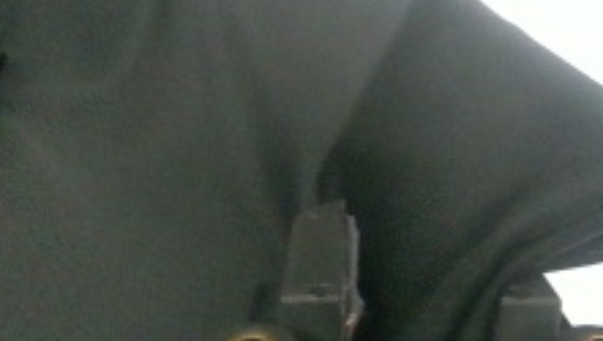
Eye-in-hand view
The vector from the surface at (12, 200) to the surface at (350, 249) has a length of 81 millimeters.
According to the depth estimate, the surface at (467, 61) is 103 millimeters from the camera.
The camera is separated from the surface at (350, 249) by 86 millimeters.
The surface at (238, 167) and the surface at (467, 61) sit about 47 millimeters from each other.
